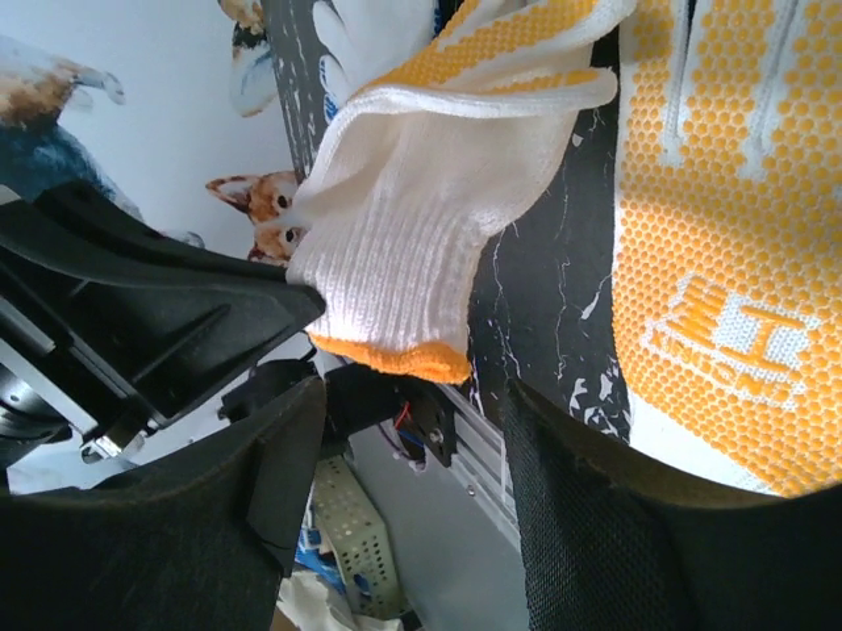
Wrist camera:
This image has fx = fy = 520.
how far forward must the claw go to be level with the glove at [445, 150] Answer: That'd be 8.1 cm.
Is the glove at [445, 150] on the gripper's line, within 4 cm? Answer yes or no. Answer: Yes.
